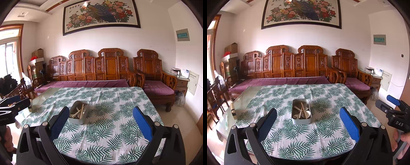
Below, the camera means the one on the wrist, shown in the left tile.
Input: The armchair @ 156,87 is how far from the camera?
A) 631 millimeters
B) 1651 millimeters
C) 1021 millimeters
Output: C) 1021 millimeters
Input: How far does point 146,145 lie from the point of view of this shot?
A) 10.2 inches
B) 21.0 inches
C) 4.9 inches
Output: A) 10.2 inches
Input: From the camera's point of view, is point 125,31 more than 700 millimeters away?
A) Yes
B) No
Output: A) Yes
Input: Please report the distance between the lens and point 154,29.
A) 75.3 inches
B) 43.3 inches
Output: B) 43.3 inches
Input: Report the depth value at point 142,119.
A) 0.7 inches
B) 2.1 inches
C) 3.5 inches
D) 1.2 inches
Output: C) 3.5 inches
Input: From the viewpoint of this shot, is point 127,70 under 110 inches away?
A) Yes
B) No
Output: A) Yes
